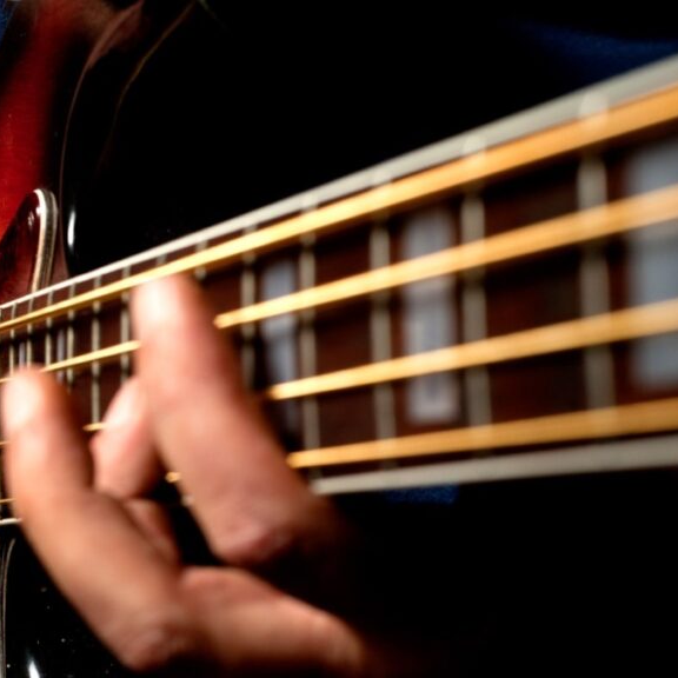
> Tell me the distance between the camera and the fret wire @ column 595, row 284. Round it.
24cm
> How far is the point at column 547, row 240 from where the picture was taken? Round it.
25cm
> What's the z-distance of the point at column 662, row 490 from the camera? Round it.
27cm
> How far from the point at column 39, row 458 is the fret wire @ column 595, row 284? Round it.
11cm
> i need the depth for the point at column 39, row 458
Round it.
30cm
> What's the camera's distance to the point at column 412, row 179? Round it.
26cm
